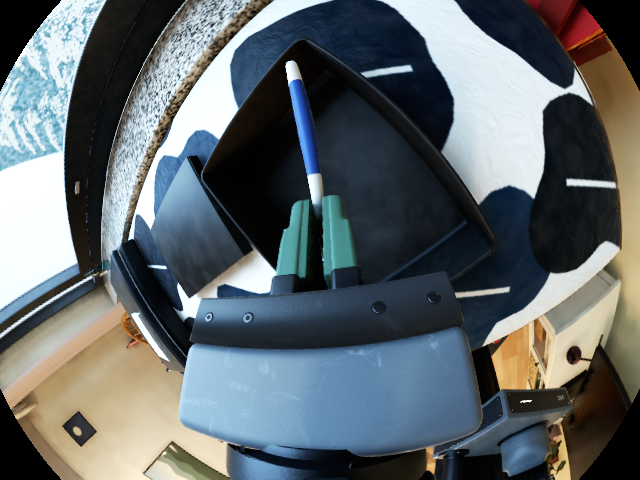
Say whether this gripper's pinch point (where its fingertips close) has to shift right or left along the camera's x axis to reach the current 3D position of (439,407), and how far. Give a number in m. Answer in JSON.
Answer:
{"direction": "right", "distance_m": 0.028}

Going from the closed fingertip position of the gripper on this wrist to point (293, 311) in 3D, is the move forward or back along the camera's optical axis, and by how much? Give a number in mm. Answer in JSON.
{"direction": "back", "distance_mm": 66}

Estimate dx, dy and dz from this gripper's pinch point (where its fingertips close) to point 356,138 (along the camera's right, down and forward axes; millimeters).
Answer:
(37, -98, 77)

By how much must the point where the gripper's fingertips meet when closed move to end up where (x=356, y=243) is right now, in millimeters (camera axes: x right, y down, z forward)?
(41, 15, 118)

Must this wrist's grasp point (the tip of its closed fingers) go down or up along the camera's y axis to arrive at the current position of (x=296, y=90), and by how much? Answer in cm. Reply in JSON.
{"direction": "up", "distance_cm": 8.5}

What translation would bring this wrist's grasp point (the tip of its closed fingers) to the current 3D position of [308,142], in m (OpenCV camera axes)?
(-0.008, -0.046, -0.016)

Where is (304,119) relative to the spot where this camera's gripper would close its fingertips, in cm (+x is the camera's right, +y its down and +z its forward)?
(-1.1, -6.1, -1.7)

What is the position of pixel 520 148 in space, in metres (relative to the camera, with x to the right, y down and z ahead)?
(0.222, -0.101, 0.144)

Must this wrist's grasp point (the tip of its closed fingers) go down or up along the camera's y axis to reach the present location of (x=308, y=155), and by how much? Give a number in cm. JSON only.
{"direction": "up", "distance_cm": 3.8}

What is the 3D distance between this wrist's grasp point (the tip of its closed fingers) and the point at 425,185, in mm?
137

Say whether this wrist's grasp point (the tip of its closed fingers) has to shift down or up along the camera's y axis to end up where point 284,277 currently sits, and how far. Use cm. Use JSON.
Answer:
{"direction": "down", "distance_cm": 2.6}

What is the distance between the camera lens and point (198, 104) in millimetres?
260

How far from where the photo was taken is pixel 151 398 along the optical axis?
1.35m

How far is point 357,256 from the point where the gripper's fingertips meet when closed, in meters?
0.14

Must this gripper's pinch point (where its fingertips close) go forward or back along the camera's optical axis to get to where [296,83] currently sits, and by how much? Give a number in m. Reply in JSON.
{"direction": "back", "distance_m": 0.019}

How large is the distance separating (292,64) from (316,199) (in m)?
0.10

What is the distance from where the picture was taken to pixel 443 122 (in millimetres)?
172

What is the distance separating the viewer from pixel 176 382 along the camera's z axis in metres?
1.71
